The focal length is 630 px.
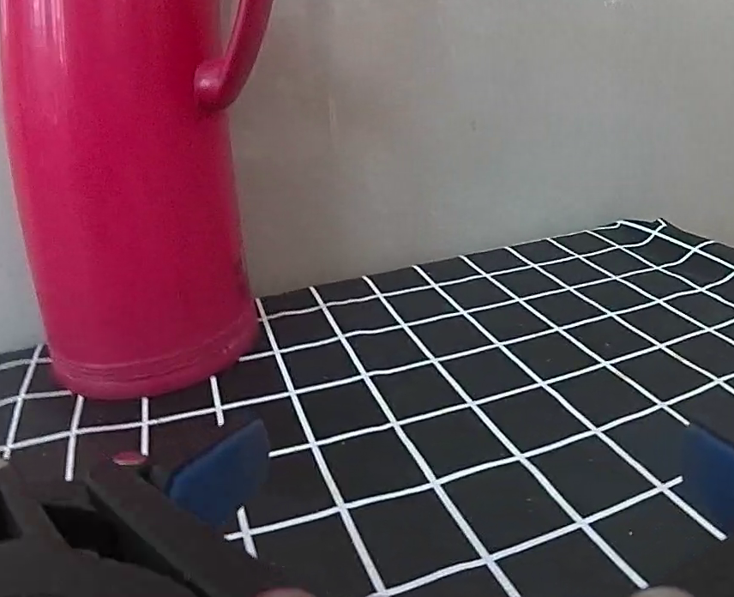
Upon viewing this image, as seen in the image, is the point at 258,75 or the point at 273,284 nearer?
the point at 258,75

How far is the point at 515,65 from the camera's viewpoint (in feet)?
1.509

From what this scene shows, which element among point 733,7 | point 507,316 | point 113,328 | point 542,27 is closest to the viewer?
point 113,328

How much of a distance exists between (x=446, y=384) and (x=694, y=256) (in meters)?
0.244

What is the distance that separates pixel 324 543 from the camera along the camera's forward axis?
0.222m

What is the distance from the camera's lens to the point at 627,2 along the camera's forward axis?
0.469 metres

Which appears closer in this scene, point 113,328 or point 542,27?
point 113,328

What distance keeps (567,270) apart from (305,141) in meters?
0.205

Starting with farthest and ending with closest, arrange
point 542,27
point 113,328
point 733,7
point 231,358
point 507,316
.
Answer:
point 733,7 > point 542,27 > point 507,316 > point 231,358 > point 113,328

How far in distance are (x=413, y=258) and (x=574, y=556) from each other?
1.028ft

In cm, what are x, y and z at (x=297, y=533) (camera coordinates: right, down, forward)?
(-2.8, 8.7, 22.7)

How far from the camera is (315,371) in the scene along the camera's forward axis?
0.339m

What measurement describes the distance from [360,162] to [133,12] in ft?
0.707

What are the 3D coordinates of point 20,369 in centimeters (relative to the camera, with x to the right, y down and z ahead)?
(-22.1, 4.5, 35.9)

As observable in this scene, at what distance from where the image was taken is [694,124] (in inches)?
20.87

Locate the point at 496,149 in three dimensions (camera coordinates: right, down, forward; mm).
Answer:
(99, -116, 479)

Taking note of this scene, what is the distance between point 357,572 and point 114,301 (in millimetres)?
189

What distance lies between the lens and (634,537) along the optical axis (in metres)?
0.202

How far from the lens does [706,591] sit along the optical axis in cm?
5.4

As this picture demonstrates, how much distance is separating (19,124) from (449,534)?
286mm

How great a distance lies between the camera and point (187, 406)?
12.37 inches

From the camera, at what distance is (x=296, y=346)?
36.6 cm

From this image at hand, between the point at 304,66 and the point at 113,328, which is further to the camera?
the point at 304,66
